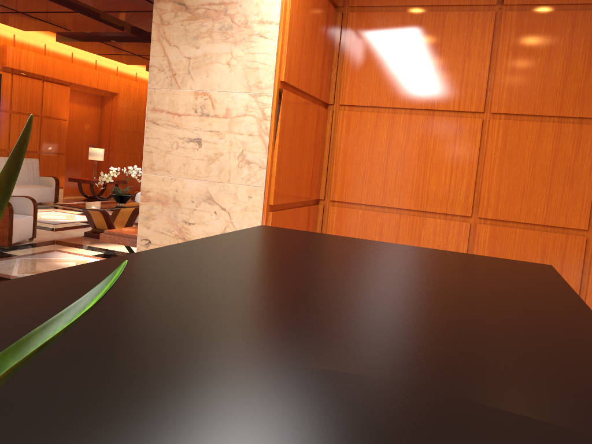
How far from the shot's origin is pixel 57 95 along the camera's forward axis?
11686 mm

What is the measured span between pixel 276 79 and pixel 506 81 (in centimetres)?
179

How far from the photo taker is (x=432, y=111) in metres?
4.03

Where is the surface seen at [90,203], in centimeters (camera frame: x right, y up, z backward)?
(-306, -3, -762)

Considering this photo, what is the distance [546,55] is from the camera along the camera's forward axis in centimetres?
373

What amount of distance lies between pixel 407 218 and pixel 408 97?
3.17 feet

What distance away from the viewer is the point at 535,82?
12.4 ft

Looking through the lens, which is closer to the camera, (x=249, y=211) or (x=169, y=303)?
(x=169, y=303)

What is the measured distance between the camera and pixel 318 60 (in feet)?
12.8

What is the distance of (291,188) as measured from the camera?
363 cm

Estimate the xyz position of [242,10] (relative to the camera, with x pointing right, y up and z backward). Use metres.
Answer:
(-0.34, 1.23, -3.30)

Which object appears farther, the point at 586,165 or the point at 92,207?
the point at 92,207

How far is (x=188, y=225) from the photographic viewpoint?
3.50m

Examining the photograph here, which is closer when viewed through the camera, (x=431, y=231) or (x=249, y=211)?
(x=249, y=211)

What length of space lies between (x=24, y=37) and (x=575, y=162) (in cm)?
1085

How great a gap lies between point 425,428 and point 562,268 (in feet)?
12.4

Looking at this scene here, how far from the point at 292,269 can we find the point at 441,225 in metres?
3.13

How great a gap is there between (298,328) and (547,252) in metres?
3.58

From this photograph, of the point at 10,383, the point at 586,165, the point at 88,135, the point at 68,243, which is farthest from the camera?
the point at 88,135

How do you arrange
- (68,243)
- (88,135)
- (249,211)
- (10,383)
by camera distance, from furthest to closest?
(88,135) → (68,243) → (249,211) → (10,383)

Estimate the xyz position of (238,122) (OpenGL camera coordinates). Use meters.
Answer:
(-0.38, 0.52, -3.34)

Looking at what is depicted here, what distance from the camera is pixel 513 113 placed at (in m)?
3.82

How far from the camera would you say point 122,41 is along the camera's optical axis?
9462 mm
